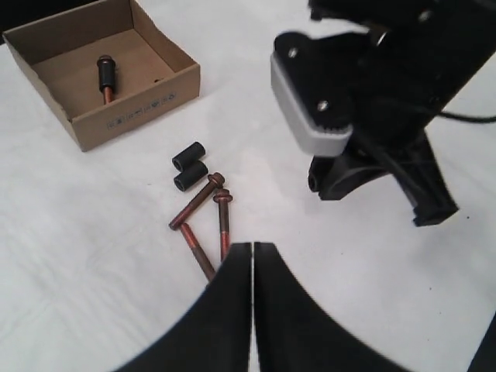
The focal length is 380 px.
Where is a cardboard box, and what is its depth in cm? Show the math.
Pixel: (135, 100)
Edges: (40, 94), (161, 31)
Size in the image = √((161 - 40)² + (94 - 31)²) = 136 px
Real size ≈ 15.4 cm
Distance from the camera = focal length × real size / size in the image = 380 × 15.4 / 136 = 43.0 cm
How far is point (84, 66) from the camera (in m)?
0.464
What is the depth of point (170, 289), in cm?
34.4
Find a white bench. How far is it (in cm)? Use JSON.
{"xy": [84, 263], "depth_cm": 34.5}
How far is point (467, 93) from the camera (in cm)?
53.9
